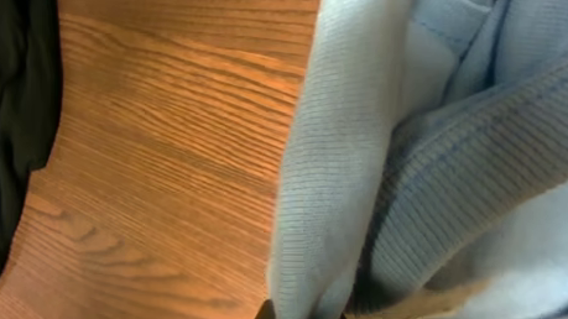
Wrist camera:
- How far does the camera sit from the point at (x=175, y=160)? Give it in centimeters.
- Approx. 28.9 centimeters
- Estimate the camera's range to the point at (x=249, y=137). Give it in centimeters.
- Approx. 25.8 centimeters
- Q: distance between the point at (x=147, y=275) and the point at (x=175, y=160)? Give it in centimeters.
- Approx. 9.8 centimeters
- When you look at this photo, can you tell me which of the two, the point at (x=19, y=278) or the point at (x=244, y=134), is positioned farther away from the camera that took it?
- The point at (x=19, y=278)
- Which of the point at (x=223, y=74) and the point at (x=147, y=275) is at the front, depth-wise?
- The point at (x=223, y=74)
